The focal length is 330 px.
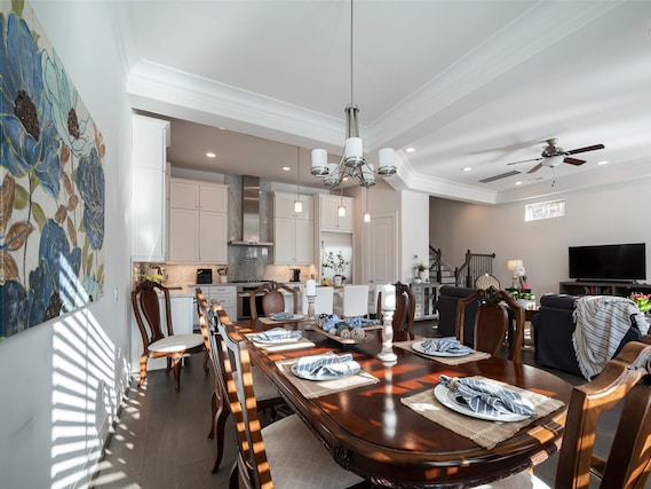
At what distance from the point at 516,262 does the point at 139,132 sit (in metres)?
6.80

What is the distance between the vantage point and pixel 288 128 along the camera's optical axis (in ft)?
12.7

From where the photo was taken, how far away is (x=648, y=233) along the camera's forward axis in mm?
5749

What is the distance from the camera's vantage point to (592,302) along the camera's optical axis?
3293 millimetres

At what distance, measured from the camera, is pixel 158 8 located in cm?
240

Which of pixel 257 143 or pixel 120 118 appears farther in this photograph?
pixel 257 143

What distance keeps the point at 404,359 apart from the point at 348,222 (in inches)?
241

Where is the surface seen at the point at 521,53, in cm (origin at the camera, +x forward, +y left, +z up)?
(247, -153, 148)

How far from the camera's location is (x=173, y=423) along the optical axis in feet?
8.33

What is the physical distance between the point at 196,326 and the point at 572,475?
594 cm

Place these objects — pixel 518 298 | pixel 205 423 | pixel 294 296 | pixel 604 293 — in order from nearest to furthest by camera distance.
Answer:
pixel 205 423, pixel 294 296, pixel 518 298, pixel 604 293

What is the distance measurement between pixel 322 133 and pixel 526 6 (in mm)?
2365

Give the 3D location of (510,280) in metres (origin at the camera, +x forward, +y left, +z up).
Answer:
(7.95, -4.65, -0.89)

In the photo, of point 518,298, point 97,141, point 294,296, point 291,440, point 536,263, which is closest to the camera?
point 291,440

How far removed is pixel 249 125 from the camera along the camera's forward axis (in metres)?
3.69

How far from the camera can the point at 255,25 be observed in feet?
8.33

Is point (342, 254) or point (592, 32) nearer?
point (592, 32)

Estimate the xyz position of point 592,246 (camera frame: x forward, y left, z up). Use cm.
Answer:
(639, -544, -5)

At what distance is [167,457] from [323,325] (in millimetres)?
1253

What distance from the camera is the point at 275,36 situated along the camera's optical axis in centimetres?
265

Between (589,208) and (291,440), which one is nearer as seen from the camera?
(291,440)

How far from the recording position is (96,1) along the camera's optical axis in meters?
1.97

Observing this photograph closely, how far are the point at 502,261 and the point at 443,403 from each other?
8.17 meters
